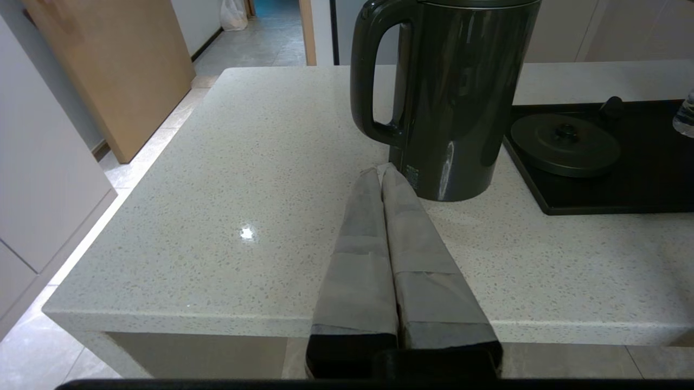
Determine the distance from the tall black kettle at (455, 97) to the surface at (218, 27). Answer: 4619mm
Could you estimate how far the surface at (506, 177) is from the camera? Answer: 483mm
What is the distance between the surface at (310, 261) and the surface at (598, 18), measured point to point? Answer: 2149mm
I'd like the distance from the camera to the tall black kettle at (455, 97). Answer: 362mm
